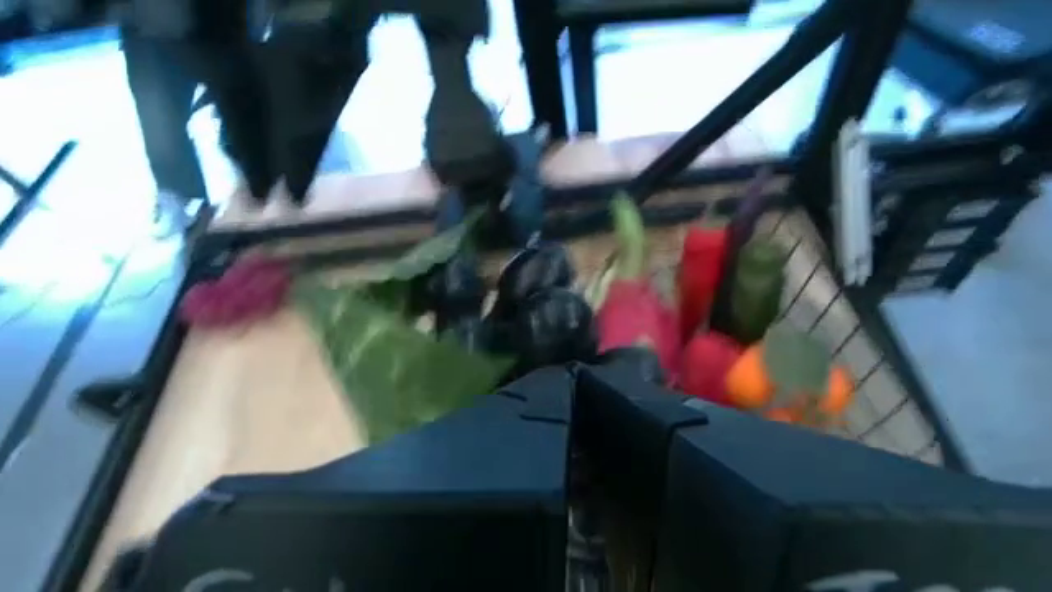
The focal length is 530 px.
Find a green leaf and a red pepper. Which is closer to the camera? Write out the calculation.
Green leaf: at (798, 359), depth ~ 36.4 cm
Red pepper: at (707, 239), depth ~ 44.2 cm
Comparison: 36.4 < 44.2
Closer to the camera: green leaf
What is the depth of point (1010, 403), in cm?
103.9
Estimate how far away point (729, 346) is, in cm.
42.1
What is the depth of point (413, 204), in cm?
67.5
